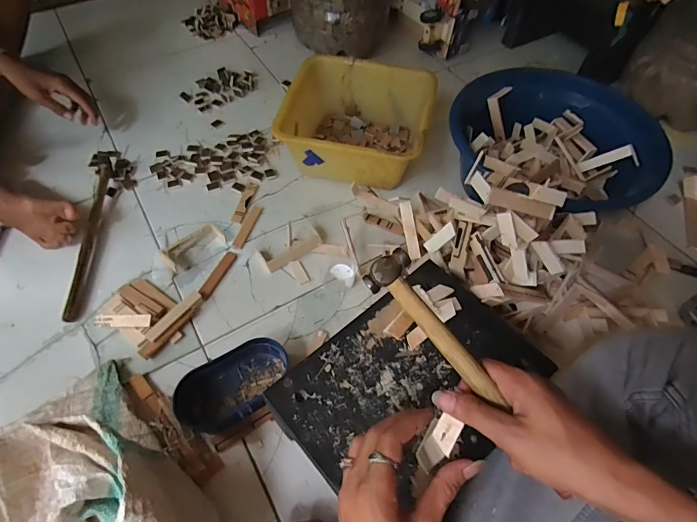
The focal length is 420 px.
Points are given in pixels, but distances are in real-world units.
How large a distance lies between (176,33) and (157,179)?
0.494 m

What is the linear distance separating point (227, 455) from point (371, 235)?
408 millimetres

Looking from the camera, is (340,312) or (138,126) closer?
(340,312)

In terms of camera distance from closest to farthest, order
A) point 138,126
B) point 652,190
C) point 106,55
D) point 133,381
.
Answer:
point 133,381 → point 652,190 → point 138,126 → point 106,55

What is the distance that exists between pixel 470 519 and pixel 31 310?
686 mm

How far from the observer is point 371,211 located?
77.7cm

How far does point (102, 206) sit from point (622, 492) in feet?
2.739

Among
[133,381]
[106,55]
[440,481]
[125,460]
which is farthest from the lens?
[106,55]

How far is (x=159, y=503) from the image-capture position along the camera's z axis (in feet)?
1.315

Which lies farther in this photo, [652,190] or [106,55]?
[106,55]

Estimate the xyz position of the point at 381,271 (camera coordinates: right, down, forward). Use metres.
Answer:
(0.029, 0.009, 0.377)

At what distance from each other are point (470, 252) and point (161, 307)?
0.480 meters

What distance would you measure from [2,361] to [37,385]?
70 mm

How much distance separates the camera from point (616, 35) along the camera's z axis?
0.834 meters

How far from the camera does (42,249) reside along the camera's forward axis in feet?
2.351

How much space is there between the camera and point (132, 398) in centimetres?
56.8

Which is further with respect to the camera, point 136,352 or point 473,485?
point 136,352

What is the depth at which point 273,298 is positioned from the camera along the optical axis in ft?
2.229

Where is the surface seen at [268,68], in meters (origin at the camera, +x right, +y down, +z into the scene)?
(-0.193, -0.463, 1.001)

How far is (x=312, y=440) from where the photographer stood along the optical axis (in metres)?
0.436

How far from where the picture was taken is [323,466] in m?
0.427

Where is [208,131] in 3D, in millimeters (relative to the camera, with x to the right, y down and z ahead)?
(-296, -273, 879)

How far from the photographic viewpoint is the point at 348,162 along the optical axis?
29.55 inches
